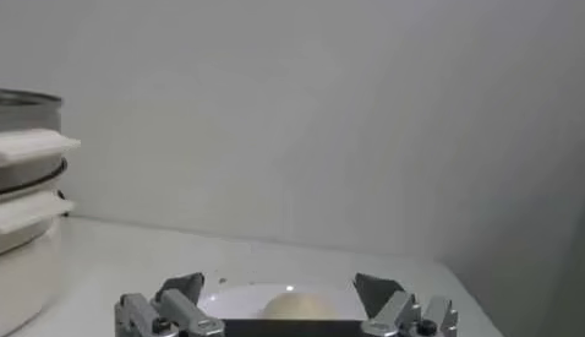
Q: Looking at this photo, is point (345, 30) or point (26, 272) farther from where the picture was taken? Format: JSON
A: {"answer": "point (345, 30)"}
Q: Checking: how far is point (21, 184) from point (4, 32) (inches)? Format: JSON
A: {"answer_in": 17.6}
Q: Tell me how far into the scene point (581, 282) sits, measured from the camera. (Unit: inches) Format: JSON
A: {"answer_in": 28.1}
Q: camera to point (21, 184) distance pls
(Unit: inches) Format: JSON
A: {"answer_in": 13.4}
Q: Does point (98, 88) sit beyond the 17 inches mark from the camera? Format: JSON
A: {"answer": true}
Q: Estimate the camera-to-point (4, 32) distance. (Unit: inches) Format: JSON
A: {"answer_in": 25.1}
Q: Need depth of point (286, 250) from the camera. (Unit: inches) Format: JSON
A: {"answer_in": 26.2}
